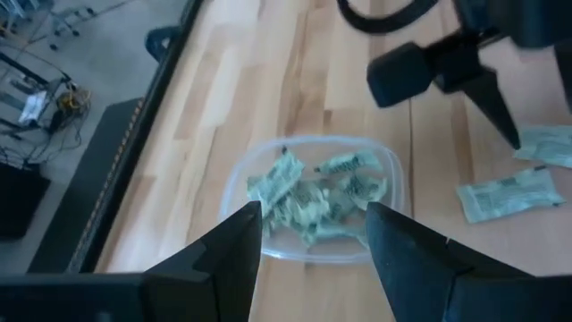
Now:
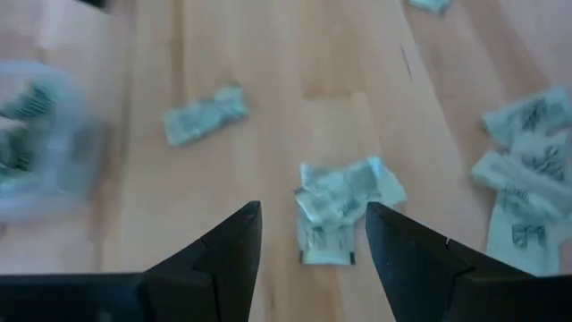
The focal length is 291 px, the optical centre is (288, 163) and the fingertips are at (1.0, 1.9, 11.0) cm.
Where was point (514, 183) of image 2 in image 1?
out of view
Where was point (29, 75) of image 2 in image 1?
[355, 147]
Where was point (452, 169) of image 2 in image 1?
out of view
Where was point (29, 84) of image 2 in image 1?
[354, 154]
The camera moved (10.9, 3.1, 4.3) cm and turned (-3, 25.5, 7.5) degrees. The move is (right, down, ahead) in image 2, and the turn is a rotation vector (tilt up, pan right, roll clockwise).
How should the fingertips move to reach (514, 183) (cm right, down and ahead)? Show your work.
Same point in image 1: out of view, so can't triangulate
Depth by eye ≈ 15.7 cm
Right of the camera ≈ 12.4 cm
Down from the camera ≈ 1.1 cm
Offset = (right, down, depth) − fingertips = (12.4, 1.1, 15.7) − (1.0, 1.9, 11.0) = (11.4, -0.8, 4.7) cm
Would the fingertips close on that exact spot? no
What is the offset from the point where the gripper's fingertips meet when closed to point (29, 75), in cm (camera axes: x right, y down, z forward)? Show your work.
Same point in image 1: (355, 147)
Lens distortion: small
Corrected for the turn = (355, 147) rotated by (3, -25.5, -7.5) degrees = (220, 131)
Disparity in x = 220 − 29 = 191 px
Pixels from centre = 220 − 288 = -68 px
Depth = (focal length × move right − pixels from centre × move ahead) / disparity = (291 × 10.9 − (-68) × 4.3) / 191 = (3171.9 − (-292.4)) / 191 = 3464.3 / 191 = 18.1 cm
Right of the camera ≈ -16.3 cm
Down from the camera ≈ -5.6 cm
Offset = (right, down, depth) − fingertips = (-16.3, -5.6, 18.1) − (1.0, 1.9, 11.0) = (-17.3, -7.5, 7.1) cm
Would the fingertips close on that exact spot? no
